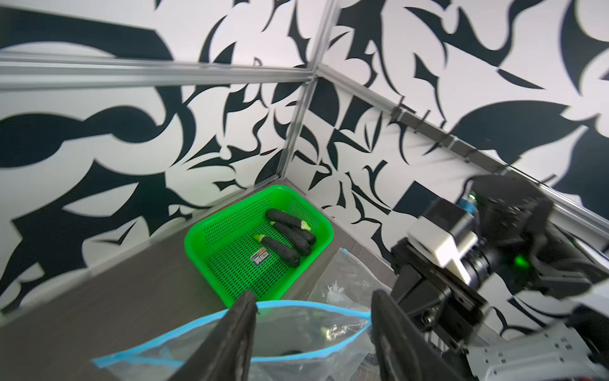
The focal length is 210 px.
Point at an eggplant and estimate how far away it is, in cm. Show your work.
Position in the image: (278, 216)
Opposite edges: (266, 212), (308, 225)
Span in pixels = sqrt((308 - 266)^2 + (225 - 212)^2) = 44 px
True span ≈ 14.4 cm
Distance from the camera = focal length * true span / span in pixels = 210 * 14.4 / 44 = 68.7 cm
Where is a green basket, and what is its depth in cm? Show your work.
Position in the image: (220, 245)
Opposite edges: (209, 283), (311, 204)
Span in pixels = sqrt((311 - 209)^2 + (283 - 204)^2) = 129 px
True span ≈ 36.4 cm
Distance from the camera = focal length * true span / span in pixels = 210 * 36.4 / 129 = 59.3 cm
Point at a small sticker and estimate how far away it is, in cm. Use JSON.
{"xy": [261, 256], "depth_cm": 61.5}
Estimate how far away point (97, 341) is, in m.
0.390
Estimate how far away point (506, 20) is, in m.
0.478
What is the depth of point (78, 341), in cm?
38.3
